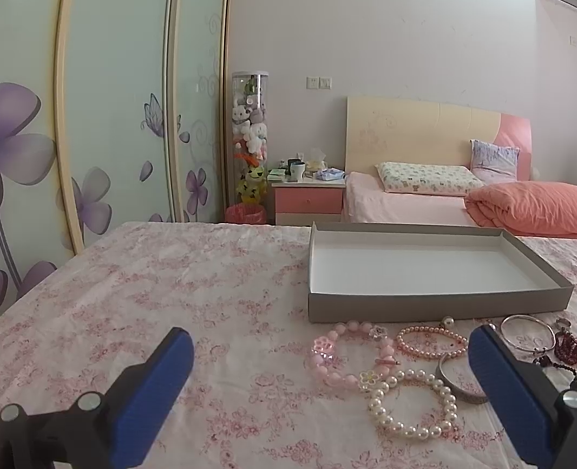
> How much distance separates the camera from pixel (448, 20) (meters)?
~1.88 m
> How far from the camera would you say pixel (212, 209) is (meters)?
~2.21 m
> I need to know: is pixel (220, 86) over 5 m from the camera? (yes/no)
no
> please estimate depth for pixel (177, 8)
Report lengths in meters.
~1.29 m
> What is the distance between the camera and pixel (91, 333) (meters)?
~0.30 m
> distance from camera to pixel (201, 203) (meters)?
~2.01 m
